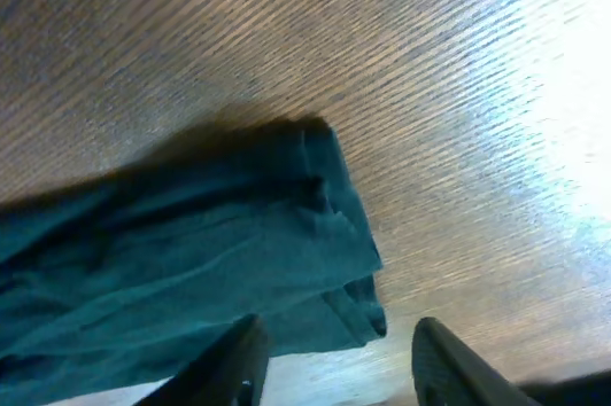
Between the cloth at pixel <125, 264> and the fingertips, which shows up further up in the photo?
the cloth at pixel <125, 264>
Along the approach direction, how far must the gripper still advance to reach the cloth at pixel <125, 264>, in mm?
around 53 mm
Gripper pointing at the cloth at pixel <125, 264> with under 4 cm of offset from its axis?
no
